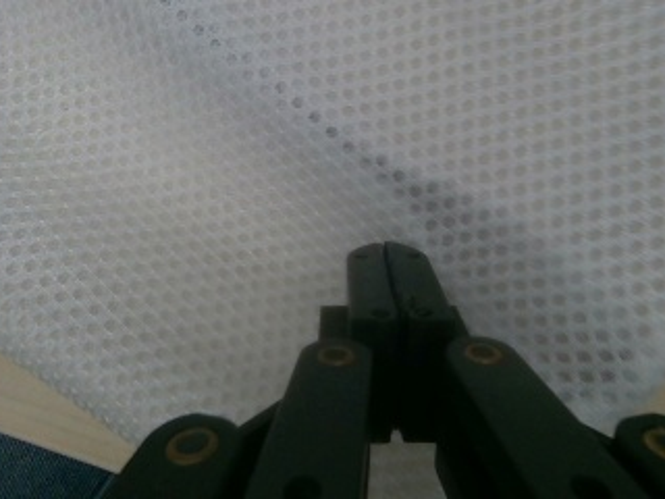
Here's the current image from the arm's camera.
I'd like the distance from the camera to the spot at (533,181). (in cm) 12.7 cm
What depth would a depth sensor at the camera report for the spot at (597,25)? (in cm) 13.5 cm
For this image, determine the depth of the spot at (88,219). (in cm) 13.1 cm
What's the range from the camera to the spot at (113,416)? (in cm) 11.9 cm
Find the depth of the spot at (227,360). (in cm) 12.2 cm
Please tell me the depth of the spot at (279,339) as seen from the camera. (in cm) 12.3 cm
